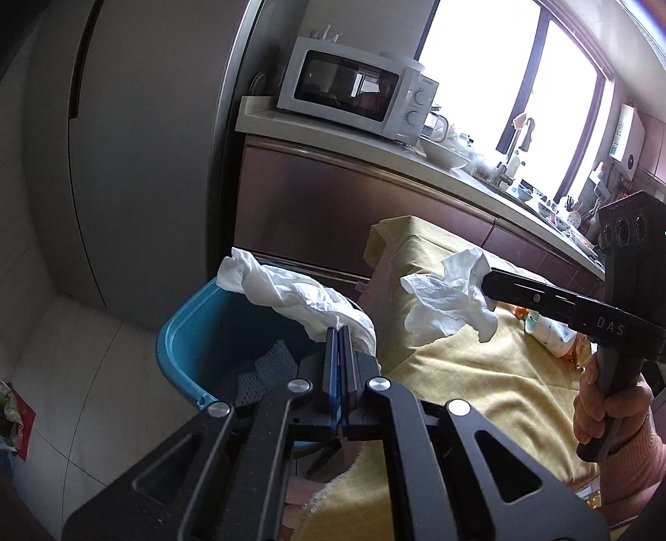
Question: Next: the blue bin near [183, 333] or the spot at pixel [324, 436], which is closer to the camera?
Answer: The spot at pixel [324, 436]

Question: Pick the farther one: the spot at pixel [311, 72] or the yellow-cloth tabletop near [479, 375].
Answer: The spot at pixel [311, 72]

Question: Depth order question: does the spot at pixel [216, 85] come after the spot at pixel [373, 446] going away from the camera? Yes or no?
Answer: Yes

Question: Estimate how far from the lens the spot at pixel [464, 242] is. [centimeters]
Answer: Approx. 45.6 centimetres

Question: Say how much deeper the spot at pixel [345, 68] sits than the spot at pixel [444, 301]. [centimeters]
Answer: Approx. 43.7 centimetres

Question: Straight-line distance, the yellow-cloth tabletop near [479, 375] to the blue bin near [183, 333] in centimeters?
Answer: Approx. 30.3 centimetres

